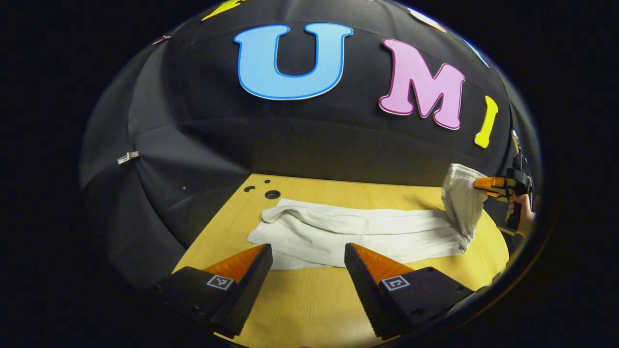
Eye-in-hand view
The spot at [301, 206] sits 464 millimeters from the camera.
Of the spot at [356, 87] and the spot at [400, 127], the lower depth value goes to the spot at [356, 87].
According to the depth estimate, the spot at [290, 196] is 516 millimeters from the camera.
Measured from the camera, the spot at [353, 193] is 545 millimeters away.
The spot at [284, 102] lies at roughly 378 millimeters from the camera.
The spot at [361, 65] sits 284 millimeters from the camera.
